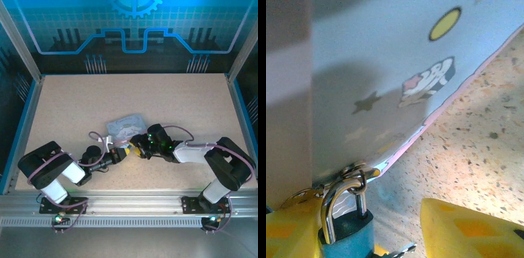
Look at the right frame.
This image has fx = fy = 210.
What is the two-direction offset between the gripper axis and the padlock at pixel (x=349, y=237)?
left: 1.0 cm, down: 0.5 cm
